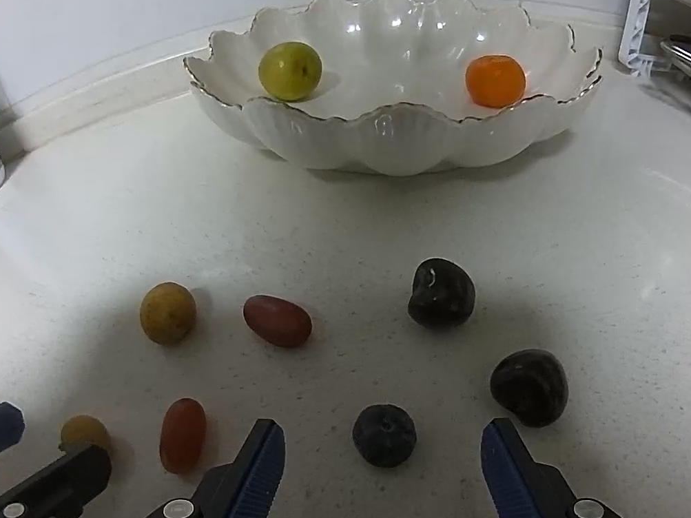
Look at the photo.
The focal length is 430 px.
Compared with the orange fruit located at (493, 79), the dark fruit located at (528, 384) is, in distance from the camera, closer.
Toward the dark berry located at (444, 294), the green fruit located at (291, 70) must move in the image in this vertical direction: down.
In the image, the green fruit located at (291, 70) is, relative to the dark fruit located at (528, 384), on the left.
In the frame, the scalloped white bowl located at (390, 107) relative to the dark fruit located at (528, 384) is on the left.
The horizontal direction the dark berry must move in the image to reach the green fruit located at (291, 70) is left.
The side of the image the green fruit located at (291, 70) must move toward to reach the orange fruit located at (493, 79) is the right.
